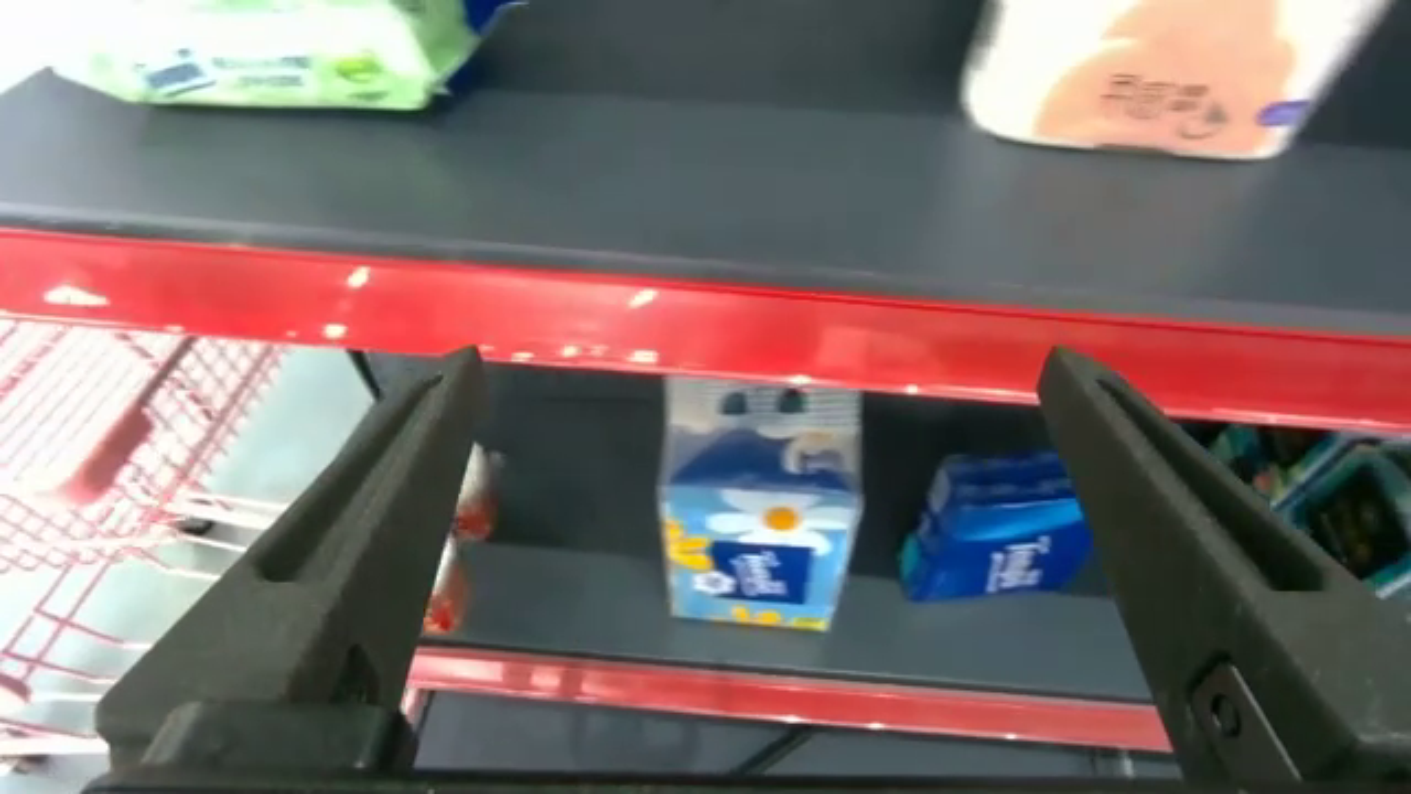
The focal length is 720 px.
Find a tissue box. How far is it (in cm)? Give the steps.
Position in the image: (761, 481)
Endpoints: (661, 498), (859, 510)
Size in the image = √((859 - 661)² + (510 - 498)²) = 198 px
Physical size ≈ 13.5 cm
Distance from the camera = focal length · physical size / size in the image = 720 · 13.5 / 198 = 49.1 cm
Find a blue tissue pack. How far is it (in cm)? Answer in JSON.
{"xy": [1002, 541], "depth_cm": 57.9}
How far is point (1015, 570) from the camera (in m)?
0.62
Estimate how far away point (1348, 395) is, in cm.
27.8
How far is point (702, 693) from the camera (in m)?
0.61
